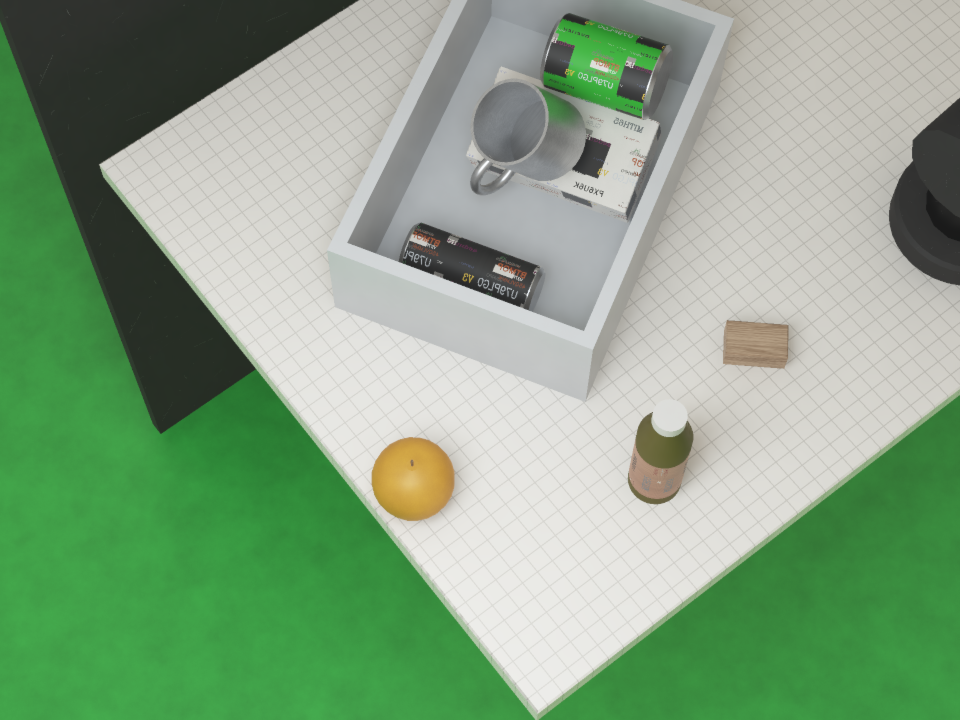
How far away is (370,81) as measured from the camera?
6.641 feet

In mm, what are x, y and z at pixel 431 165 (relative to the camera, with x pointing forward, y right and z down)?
(1981, -48, -194)

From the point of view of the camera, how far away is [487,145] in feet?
6.116

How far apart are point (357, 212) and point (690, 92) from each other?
13.32 inches

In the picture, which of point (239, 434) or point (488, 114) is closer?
point (488, 114)

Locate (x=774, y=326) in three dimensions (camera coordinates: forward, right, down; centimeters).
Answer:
(188.5, 28.0, -3.2)

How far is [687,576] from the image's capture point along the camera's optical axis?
181.1 cm

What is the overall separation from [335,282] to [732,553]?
44.7cm

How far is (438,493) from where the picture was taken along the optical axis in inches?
70.19

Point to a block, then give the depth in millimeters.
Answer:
(755, 344), 1878 millimeters

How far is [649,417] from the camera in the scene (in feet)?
5.703

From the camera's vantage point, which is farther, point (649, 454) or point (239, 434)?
point (239, 434)

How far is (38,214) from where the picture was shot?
298.4cm

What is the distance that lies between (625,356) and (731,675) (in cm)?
93.2

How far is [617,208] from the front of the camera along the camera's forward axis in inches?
74.72

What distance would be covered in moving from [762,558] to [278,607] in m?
0.676

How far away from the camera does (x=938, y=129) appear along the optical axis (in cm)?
177.2

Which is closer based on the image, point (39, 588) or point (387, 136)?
point (387, 136)
